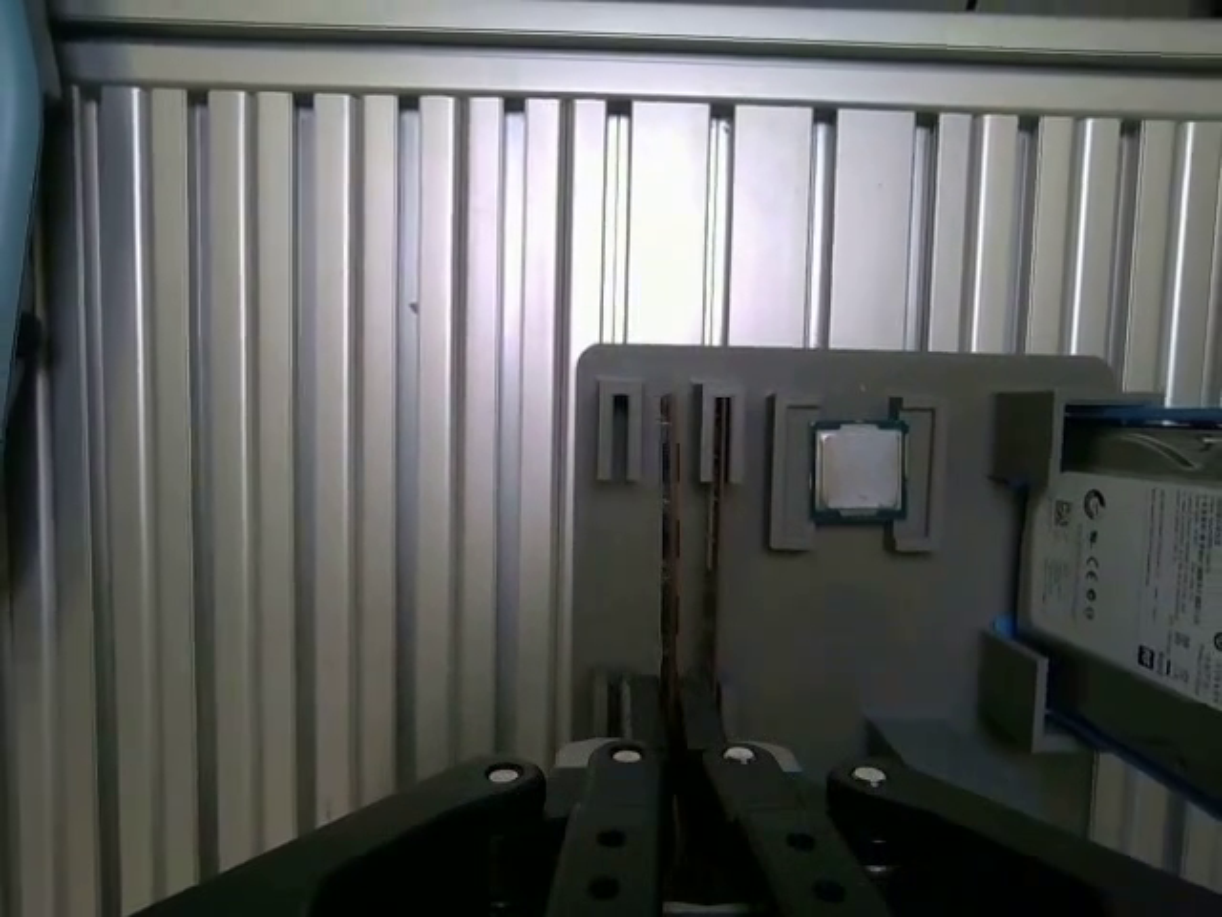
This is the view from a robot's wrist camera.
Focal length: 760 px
The grey parts tray located at <846, 621> and the square silver processor chip located at <860, 457> sit about 6.5 cm from each other.
Width-wise, the square silver processor chip located at <860, 457> comes in at 3.3 cm.
